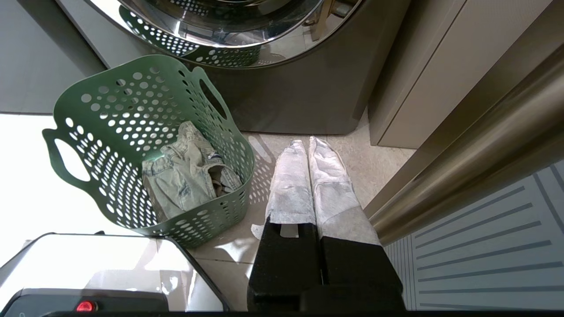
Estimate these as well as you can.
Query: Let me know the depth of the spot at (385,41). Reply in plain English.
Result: Looks like 567 millimetres.
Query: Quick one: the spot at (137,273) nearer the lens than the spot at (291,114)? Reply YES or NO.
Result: YES
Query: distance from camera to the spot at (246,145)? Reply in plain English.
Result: Around 576 millimetres.
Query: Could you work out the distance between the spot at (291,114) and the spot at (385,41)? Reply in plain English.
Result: I'd say 300 millimetres.
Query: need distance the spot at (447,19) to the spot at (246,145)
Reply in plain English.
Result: Approximately 417 millimetres.
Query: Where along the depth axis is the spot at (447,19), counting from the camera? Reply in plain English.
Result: It's roughly 475 millimetres from the lens.
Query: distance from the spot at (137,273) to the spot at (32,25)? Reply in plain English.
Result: About 578 millimetres.
